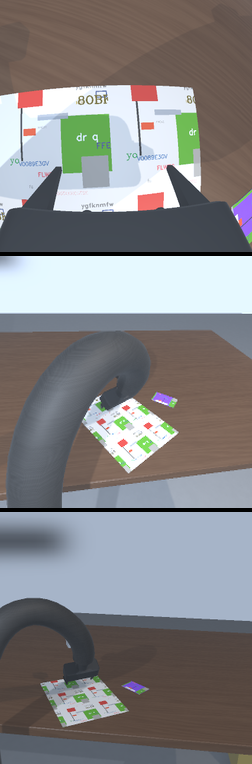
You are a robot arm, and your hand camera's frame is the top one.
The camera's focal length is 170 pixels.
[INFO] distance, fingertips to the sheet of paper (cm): 2.9
